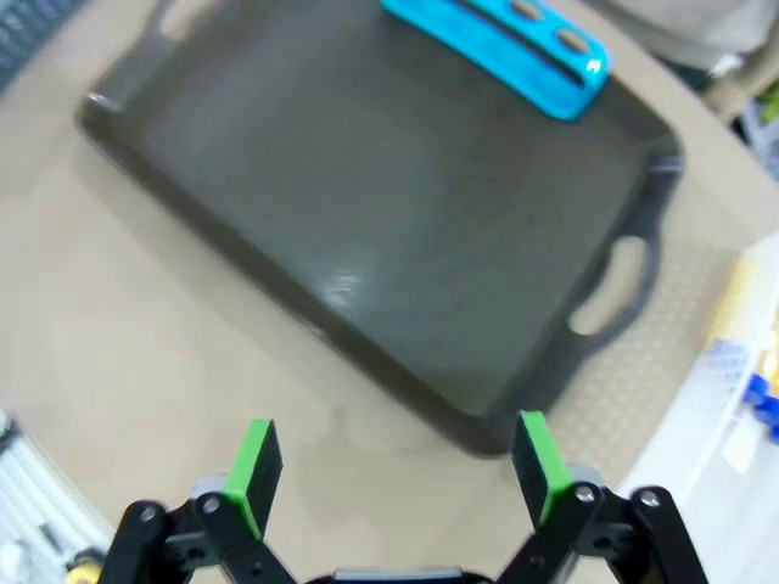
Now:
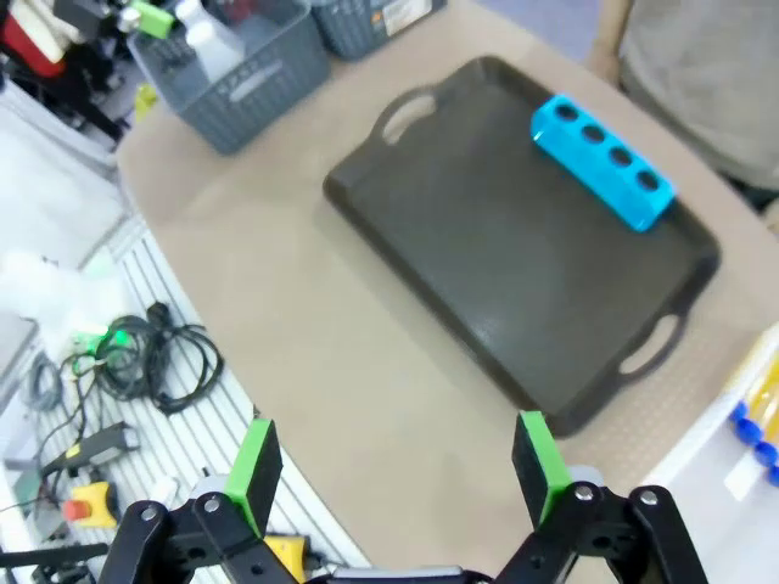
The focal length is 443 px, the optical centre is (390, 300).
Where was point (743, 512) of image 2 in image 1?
[746, 487]
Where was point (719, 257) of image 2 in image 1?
[682, 152]
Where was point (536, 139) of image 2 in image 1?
[387, 5]
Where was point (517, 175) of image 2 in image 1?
[367, 55]
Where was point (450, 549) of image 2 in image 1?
out of view
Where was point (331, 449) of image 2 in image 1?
hidden
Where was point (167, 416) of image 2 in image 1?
out of view
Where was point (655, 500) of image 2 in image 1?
on the gripper
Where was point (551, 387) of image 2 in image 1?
[467, 376]
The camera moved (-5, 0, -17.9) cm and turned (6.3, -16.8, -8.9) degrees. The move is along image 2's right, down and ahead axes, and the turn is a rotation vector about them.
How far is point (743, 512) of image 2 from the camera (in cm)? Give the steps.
Same point in image 1: (746, 487)
Lens distortion: too large to triangulate
Depth by eye ~ 32.4 cm
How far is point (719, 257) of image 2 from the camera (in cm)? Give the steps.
Same point in image 1: (682, 152)
Lens distortion: too large to triangulate
Depth by eye ~ 37.8 cm
